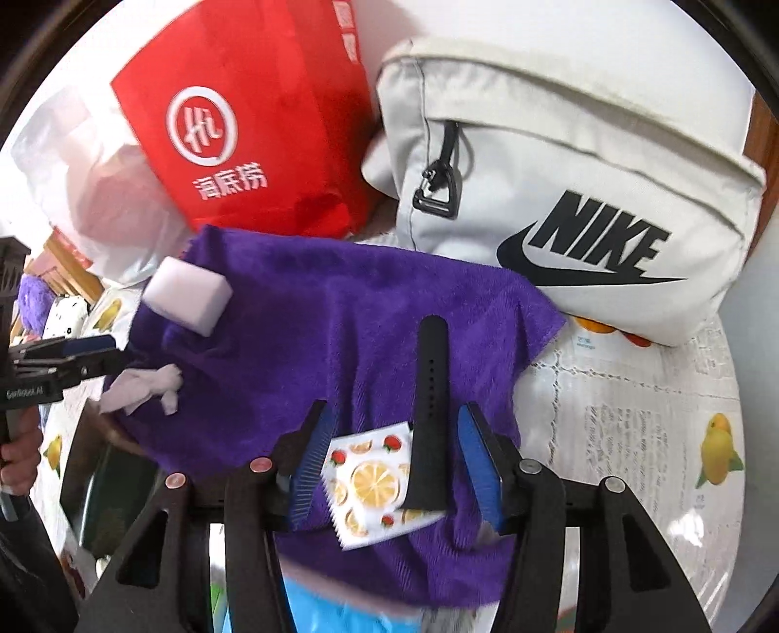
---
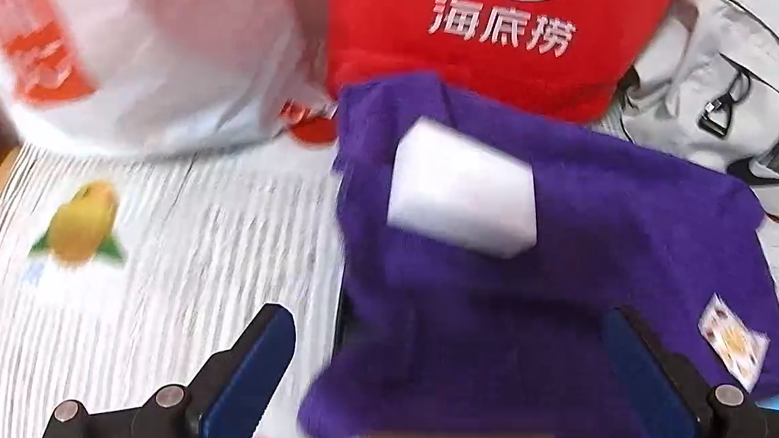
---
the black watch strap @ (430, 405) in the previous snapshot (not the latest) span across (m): 0.02
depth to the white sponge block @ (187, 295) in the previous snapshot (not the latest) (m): 0.21
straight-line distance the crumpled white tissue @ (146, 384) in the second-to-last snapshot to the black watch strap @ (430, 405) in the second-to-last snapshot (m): 0.24
